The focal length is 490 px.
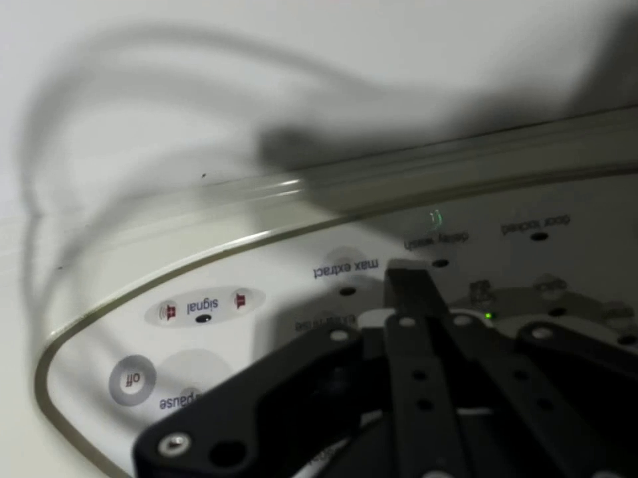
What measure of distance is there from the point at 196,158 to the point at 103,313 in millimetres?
73

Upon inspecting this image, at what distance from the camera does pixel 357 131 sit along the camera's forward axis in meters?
0.20

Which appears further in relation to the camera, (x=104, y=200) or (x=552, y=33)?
(x=104, y=200)

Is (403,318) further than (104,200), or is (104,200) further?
(104,200)

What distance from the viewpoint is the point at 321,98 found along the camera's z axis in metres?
0.19

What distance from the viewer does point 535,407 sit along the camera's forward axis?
0.09 metres

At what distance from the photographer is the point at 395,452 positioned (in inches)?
3.02

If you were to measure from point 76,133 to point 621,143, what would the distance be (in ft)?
0.70

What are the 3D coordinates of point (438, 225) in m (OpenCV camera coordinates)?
(0.046, -0.005, 0.190)

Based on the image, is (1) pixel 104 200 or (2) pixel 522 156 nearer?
(2) pixel 522 156

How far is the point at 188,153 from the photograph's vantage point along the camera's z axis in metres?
0.20

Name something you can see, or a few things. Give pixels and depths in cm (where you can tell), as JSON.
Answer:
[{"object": "lit green light", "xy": [488, 316]}, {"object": "max extract label", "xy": [346, 269], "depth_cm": 18.8}]

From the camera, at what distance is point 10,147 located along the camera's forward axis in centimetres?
19.7

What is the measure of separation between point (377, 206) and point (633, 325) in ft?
0.32

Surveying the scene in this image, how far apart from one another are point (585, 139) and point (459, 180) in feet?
0.17

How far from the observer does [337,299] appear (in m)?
0.18

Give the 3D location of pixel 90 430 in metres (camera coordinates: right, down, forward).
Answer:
(-0.083, 0.070, 0.178)

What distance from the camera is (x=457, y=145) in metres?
0.20
